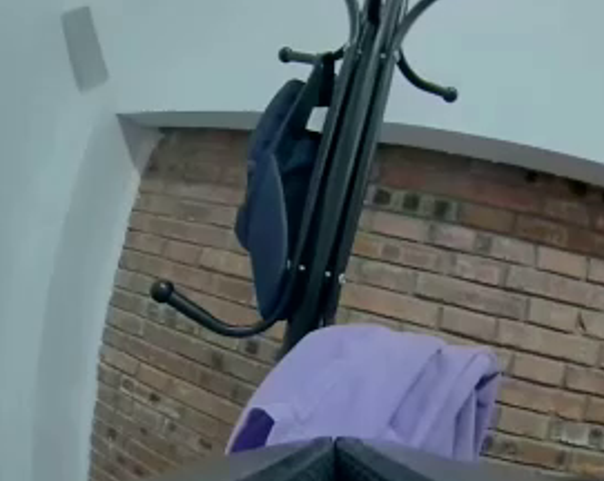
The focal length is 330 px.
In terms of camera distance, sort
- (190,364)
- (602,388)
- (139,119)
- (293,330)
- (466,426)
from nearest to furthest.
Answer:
(466,426) → (293,330) → (602,388) → (190,364) → (139,119)

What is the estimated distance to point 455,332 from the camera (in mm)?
626

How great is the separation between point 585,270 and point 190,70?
1024mm

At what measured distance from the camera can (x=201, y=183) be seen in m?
0.909

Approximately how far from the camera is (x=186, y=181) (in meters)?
0.930

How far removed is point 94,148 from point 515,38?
1054 millimetres

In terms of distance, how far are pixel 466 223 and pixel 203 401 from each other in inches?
29.54

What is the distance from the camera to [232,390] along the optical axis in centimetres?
75.0

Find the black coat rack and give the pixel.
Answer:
[377,72]

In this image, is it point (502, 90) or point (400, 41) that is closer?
point (400, 41)

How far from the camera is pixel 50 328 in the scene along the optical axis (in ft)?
2.578

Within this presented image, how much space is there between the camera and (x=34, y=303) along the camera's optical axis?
0.763m

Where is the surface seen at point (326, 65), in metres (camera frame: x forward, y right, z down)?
(0.360, 0.026, -0.197)

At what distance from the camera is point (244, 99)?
0.731 meters

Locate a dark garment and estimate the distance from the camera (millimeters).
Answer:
[275, 194], 295 millimeters

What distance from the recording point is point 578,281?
566 mm

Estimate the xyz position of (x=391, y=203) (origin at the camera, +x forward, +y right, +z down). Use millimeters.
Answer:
(730, 196, -84)

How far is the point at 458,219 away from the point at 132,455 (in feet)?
3.512

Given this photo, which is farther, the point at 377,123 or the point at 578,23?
the point at 578,23
